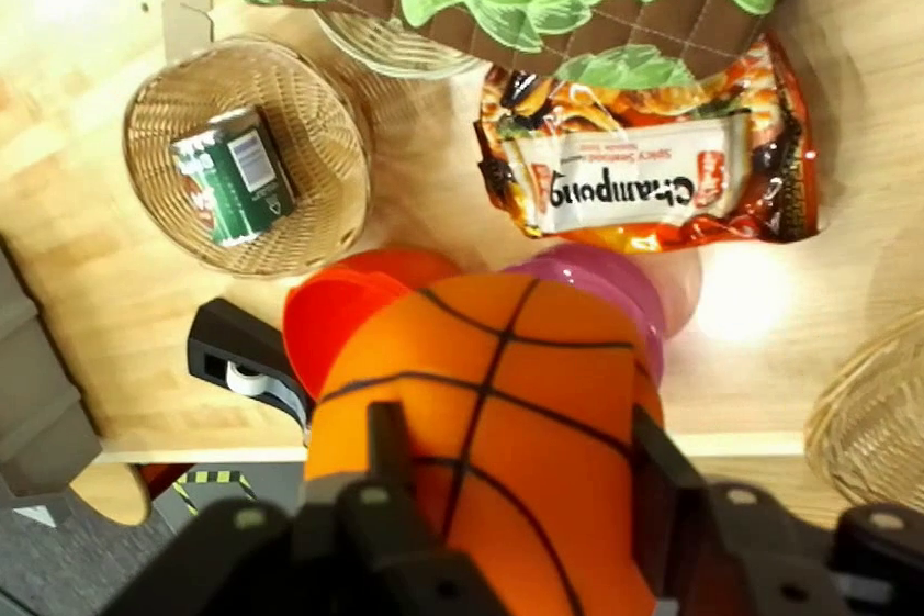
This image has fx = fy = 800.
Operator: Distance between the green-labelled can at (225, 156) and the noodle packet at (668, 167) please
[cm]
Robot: 27.3 centimeters
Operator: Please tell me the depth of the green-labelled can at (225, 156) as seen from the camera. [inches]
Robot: 20.5 inches
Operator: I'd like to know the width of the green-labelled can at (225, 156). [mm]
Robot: 66 millimeters
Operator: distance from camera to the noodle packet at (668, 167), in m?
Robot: 0.391 meters
